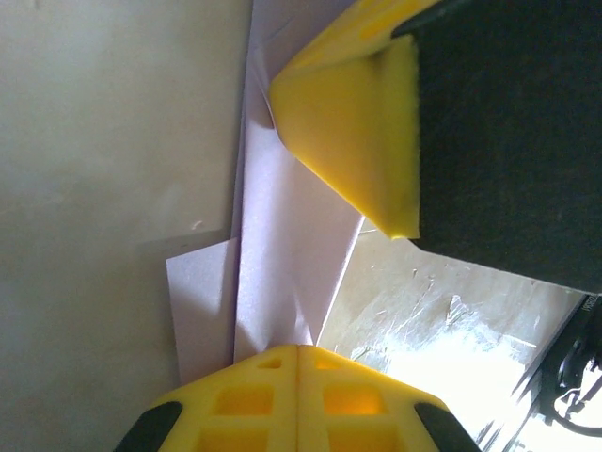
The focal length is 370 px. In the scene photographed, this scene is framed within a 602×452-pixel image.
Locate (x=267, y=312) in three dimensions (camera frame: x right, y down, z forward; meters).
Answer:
(-0.007, 0.021, 0.092)

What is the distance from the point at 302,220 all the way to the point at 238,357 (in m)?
0.037

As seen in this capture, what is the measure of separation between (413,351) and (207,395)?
0.328ft

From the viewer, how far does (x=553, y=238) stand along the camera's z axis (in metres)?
0.055

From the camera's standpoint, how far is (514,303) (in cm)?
20.8

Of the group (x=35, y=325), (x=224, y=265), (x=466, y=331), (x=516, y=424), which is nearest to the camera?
(x=35, y=325)

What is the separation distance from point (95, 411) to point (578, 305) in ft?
1.197

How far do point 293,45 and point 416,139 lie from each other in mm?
47

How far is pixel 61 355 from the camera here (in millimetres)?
65

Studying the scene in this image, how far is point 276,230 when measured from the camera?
0.293ft

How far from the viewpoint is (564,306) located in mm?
279

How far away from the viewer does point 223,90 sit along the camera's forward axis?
0.075 metres

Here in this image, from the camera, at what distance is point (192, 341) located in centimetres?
8.1

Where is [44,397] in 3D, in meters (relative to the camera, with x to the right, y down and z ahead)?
(-0.044, 0.030, 0.064)

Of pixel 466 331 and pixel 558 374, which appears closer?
pixel 466 331

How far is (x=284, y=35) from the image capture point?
82mm

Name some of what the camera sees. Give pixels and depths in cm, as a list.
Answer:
- paper [281,235]: 9.1 cm

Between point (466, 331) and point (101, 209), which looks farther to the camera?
point (466, 331)
